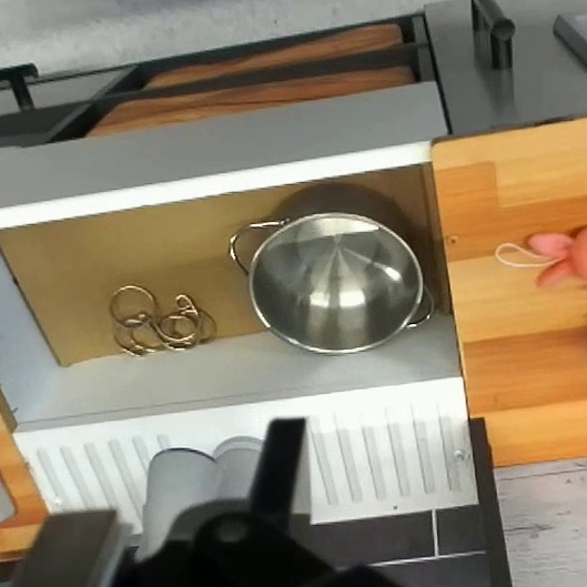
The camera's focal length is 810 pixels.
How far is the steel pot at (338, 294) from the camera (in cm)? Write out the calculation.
Physical size ~ 11.6 cm
Edge pixels: (253, 307), (404, 239)
Size in the image = sqrt((404 - 253)**2 + (307 - 239)**2) = 166 px
Distance from the camera = focal length * physical size / size in the image = 810 * 11.6 / 166 = 56.6 cm
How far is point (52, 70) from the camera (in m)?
1.013
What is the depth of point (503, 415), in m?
0.567
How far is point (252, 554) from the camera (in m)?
0.107
